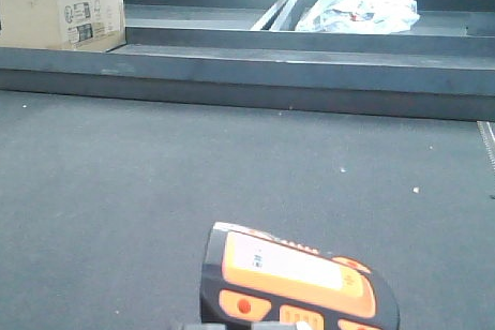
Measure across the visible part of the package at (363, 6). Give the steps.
Real size ≈ 28.5 cm
Endpoints: (313, 6), (416, 6)
Size in the image = 416 - 313 = 103 px
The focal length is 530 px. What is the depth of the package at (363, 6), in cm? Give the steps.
Depth = focal length · real size / size in the image = 530 · 28.5 / 103 = 146.7 cm
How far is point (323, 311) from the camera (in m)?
0.247
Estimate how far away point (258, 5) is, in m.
1.746
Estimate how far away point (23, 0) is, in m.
0.892
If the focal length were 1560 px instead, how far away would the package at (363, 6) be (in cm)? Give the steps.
Depth = focal length · real size / size in the image = 1560 · 28.5 / 103 = 431.7 cm
